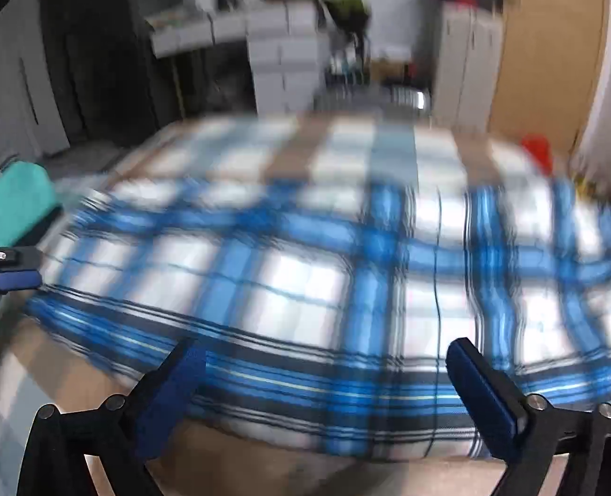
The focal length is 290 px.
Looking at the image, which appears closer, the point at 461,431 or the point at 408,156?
the point at 461,431

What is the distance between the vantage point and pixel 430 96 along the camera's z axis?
1060mm

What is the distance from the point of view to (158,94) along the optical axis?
52.82 inches

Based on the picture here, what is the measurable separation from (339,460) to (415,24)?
70.21 inches

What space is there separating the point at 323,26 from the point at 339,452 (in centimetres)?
145.7

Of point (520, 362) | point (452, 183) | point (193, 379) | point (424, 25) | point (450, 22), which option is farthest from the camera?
point (424, 25)

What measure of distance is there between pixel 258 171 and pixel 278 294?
0.196m

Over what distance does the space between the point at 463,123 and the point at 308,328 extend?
4.326 feet

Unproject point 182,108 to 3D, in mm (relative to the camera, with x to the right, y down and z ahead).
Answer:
(-751, -833, 1492)

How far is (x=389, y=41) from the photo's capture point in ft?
4.136

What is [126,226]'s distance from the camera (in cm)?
23.7

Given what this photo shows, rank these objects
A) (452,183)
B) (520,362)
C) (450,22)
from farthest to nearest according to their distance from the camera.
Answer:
(450,22) > (452,183) > (520,362)

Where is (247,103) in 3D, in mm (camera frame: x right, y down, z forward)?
(-311, -755, 1372)

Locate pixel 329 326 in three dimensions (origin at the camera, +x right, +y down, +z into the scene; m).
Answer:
(0.014, 0.046, 0.165)

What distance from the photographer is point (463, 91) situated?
0.987 meters

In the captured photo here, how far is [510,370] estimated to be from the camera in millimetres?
131

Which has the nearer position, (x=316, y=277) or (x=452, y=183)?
(x=316, y=277)

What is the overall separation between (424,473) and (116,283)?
0.800 feet

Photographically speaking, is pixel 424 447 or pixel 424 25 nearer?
pixel 424 447

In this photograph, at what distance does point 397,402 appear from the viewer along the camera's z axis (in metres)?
0.132

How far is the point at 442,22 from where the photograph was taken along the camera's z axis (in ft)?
2.627

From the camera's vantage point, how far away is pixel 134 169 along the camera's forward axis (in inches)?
14.69

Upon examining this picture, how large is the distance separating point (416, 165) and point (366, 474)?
11.93 inches
